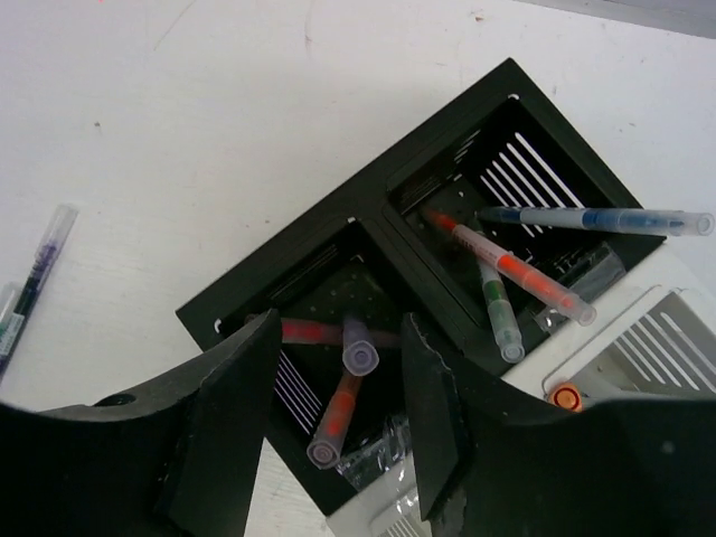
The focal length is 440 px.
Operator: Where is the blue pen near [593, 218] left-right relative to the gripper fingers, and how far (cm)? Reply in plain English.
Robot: With respect to the gripper tips, the lateral displacement of the blue pen near [593, 218] is 10.9 cm right.
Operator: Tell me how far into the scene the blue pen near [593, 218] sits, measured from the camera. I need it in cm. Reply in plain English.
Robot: Seen from the camera, the blue pen near [593, 218] lies at a depth of 19.1 cm.
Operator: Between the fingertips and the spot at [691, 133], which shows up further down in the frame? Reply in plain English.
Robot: The fingertips are further down in the frame.
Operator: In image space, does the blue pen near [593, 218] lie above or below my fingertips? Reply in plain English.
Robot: The blue pen near [593, 218] appears above the fingertips in the image.
